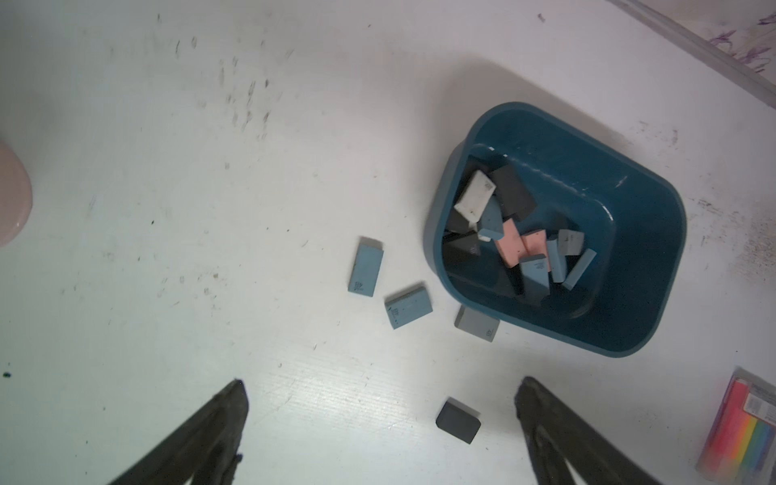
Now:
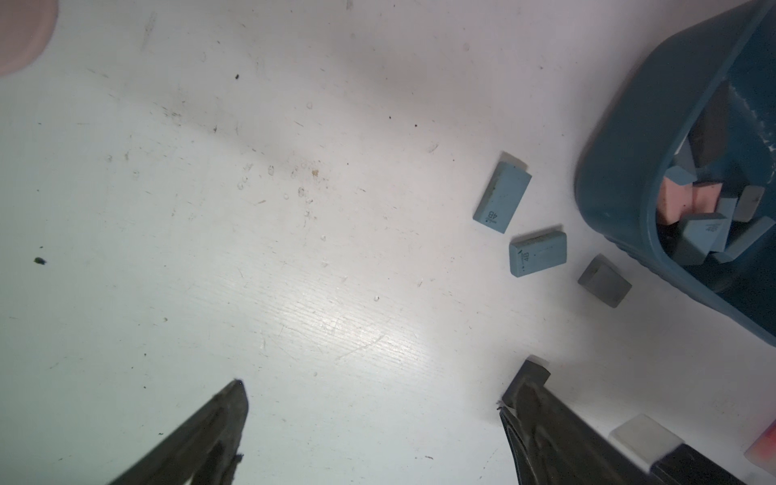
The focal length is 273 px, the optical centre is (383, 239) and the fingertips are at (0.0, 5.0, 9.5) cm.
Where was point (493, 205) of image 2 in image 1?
[357, 277]
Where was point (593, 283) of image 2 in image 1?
[464, 324]
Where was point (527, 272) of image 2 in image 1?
[401, 324]
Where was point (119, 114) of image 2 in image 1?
[70, 261]
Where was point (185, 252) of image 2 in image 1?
[118, 350]
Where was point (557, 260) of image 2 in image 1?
[424, 310]
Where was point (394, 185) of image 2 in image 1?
[278, 274]
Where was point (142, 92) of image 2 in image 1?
[86, 244]
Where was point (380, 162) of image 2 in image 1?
[265, 259]
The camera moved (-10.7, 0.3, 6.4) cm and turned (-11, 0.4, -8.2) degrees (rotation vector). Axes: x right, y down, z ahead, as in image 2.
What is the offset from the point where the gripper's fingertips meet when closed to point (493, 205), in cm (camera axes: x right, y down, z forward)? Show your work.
Match in image 1: (357, 277)
Lens distortion: small
Without the rotation = (357, 277) rotated by (11, -0.4, 8.2) degrees = (354, 220)
Disparity in x = 354 - 493 = -139 px
Pixels from centre = 354 - 383 = -29 px
Depth = (focal length * move right - pixels from centre * move ahead) / disparity = (273 * (-10.7) - (-29) * 6.4) / (-139) = (-2921.1 - (-185.6)) / (-139) = -2735.5 / (-139) = 19.7 cm
Right of the camera = (x - centre x) * depth / focal length = (493 - 383) * 19.7 / 273 = 7.9 cm
Down from the camera = (y - centre y) * depth / focal length = (205 - 239) * 19.7 / 273 = -2.5 cm
From the fingertips = (right, down, depth) - fingertips = (7.9, -2.5, 19.7) - (0.0, 5.0, 9.5) = (7.9, -7.5, 10.2) cm
Between the fingers? no
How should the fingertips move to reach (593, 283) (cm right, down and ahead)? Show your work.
Match in image 1: (464, 324)
Lens distortion: small
Without the rotation = (464, 324) rotated by (11, -0.4, 8.2) degrees = (450, 279)
Disparity in x = 450 - 593 = -143 px
Pixels from centre = 450 - 383 = 67 px
Depth = (focal length * move right - pixels from centre * move ahead) / disparity = (273 * (-10.7) - 67 * 6.4) / (-143) = (-2921.1 - 428.8) / (-143) = -3349.9 / (-143) = 23.4 cm
Right of the camera ≈ 18.0 cm
Down from the camera ≈ 3.6 cm
From the fingertips = (right, down, depth) - fingertips = (18.0, 3.6, 23.4) - (0.0, 5.0, 9.5) = (18.0, -1.4, 13.9) cm
Between the fingers? no
